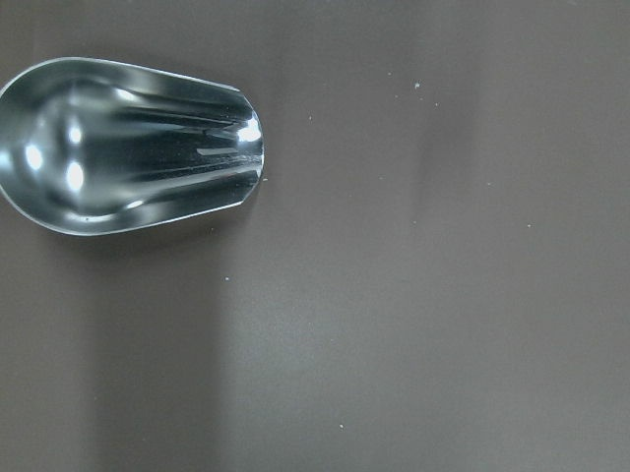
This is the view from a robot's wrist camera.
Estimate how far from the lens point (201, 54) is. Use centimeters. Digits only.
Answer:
28.5
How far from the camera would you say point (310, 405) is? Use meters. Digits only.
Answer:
0.326
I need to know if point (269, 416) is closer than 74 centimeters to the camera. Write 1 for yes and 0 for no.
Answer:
1
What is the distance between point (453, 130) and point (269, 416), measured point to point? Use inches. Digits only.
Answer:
9.3
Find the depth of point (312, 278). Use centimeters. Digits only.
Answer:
31.1
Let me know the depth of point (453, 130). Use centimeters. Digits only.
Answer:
29.7
